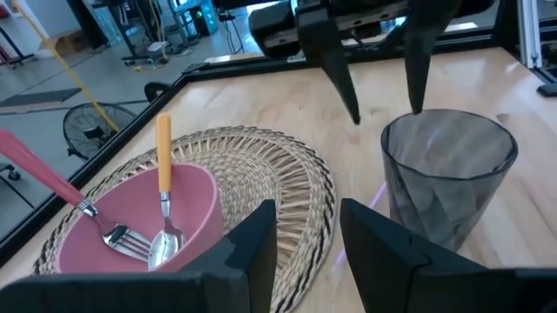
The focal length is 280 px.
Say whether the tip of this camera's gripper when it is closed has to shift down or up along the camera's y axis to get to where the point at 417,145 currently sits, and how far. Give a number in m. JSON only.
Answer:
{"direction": "up", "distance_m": 0.031}

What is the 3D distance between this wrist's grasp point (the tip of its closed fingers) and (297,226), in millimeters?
208

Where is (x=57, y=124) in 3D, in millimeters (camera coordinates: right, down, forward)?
(-2425, -371, 3020)

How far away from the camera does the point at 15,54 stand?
5.074 meters

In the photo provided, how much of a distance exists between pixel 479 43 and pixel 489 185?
0.537 metres

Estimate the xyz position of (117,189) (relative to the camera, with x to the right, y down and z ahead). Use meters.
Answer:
(-0.180, 0.034, 0.310)

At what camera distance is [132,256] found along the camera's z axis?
296 mm

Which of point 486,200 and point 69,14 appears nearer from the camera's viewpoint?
point 486,200

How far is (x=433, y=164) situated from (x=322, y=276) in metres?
0.144

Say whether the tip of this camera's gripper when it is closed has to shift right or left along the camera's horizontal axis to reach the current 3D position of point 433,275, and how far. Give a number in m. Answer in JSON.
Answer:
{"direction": "right", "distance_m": 0.019}

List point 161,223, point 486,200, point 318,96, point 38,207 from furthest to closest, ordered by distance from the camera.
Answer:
point 318,96 > point 38,207 > point 161,223 > point 486,200

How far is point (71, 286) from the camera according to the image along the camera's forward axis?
35 millimetres

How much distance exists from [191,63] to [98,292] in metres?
4.184

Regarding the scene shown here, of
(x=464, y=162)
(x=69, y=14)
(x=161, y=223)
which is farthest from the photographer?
(x=69, y=14)

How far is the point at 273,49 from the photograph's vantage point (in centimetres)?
24.9

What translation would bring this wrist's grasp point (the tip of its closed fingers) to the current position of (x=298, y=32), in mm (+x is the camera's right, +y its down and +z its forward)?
(2, -112, 97)

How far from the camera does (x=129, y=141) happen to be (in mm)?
557

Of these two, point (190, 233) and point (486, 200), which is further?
point (190, 233)

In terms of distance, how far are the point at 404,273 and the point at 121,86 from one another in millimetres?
4244

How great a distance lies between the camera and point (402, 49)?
60.0 cm

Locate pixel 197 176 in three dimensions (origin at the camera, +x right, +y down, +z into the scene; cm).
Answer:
(-9.0, 1.9, 30.4)

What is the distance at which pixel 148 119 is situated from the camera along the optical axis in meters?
0.613

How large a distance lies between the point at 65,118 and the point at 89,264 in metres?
1.747

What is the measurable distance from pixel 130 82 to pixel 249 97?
3725 mm

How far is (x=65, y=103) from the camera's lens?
11.293 ft

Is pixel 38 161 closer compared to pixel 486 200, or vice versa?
pixel 486 200

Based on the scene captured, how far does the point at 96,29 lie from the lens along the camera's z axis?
4.996m
